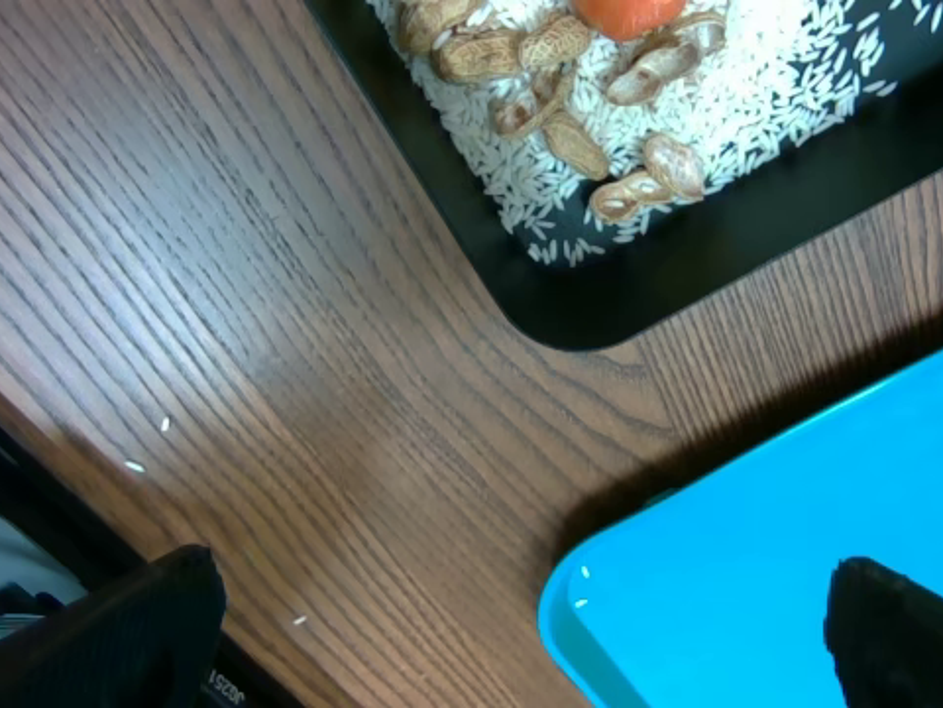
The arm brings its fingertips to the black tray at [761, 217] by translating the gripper 7cm to the right, 3cm up and 11cm forward.
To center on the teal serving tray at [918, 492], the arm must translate right.
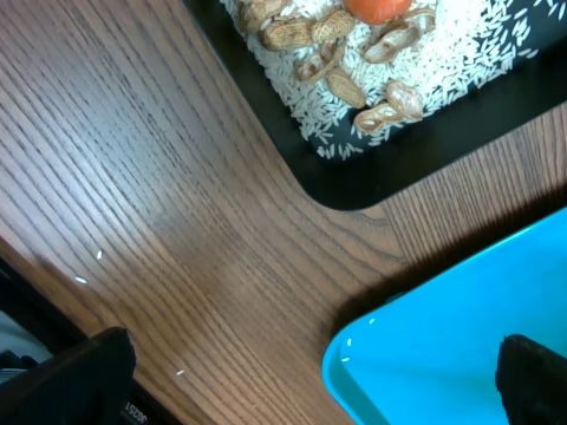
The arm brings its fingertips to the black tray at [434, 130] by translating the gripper 6cm to the right, 3cm up and 11cm forward.
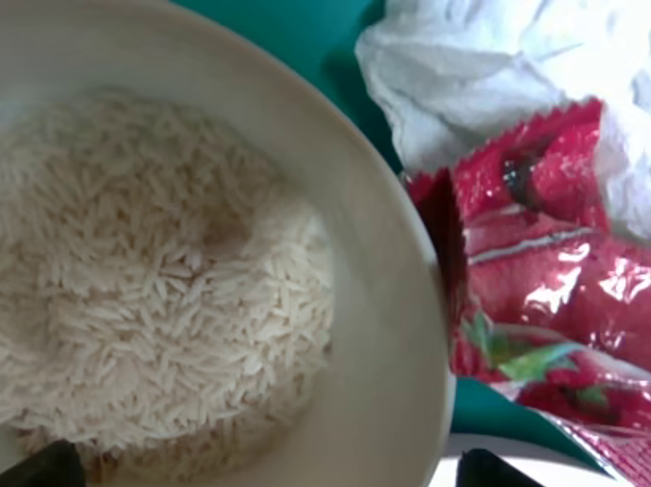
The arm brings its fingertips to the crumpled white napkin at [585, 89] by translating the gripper 5cm to the right, 6cm up and 2cm forward.
